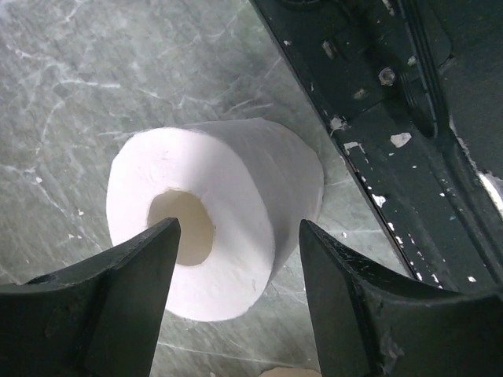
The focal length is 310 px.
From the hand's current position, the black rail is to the right.
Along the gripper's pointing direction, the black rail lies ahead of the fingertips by 84 millimeters.
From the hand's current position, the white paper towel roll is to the left.
